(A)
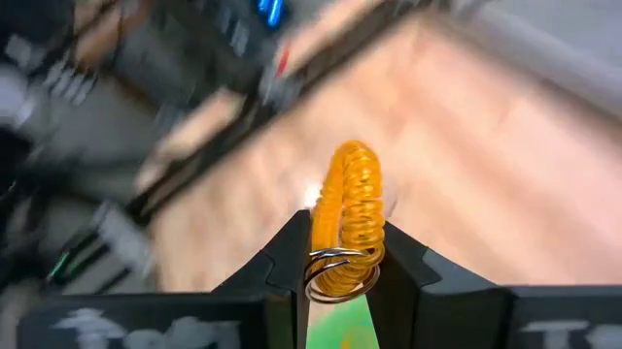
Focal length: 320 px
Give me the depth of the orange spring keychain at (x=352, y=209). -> about 3.7 inches
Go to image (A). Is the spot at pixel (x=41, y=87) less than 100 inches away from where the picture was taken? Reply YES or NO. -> YES
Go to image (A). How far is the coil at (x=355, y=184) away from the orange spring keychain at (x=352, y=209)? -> about 0.4 inches
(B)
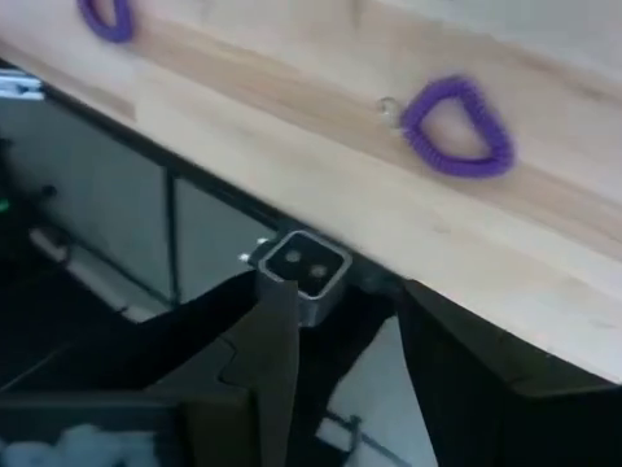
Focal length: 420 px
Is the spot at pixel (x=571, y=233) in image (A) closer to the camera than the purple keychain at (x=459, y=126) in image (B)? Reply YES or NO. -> NO
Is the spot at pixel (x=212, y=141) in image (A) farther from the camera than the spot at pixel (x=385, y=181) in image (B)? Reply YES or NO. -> YES
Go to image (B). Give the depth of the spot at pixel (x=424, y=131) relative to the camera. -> about 8.2 inches
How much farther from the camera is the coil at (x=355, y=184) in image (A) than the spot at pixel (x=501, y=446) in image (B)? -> 1.5 inches
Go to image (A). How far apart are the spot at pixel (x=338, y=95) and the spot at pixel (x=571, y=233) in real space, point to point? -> about 16.5 inches
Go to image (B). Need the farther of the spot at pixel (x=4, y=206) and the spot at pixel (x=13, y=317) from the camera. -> the spot at pixel (x=13, y=317)
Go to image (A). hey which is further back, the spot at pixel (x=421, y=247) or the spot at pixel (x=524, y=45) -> the spot at pixel (x=524, y=45)
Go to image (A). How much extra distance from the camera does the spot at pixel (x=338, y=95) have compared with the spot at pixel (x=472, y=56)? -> about 3.5 inches
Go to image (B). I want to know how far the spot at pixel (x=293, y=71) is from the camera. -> about 9.2 inches
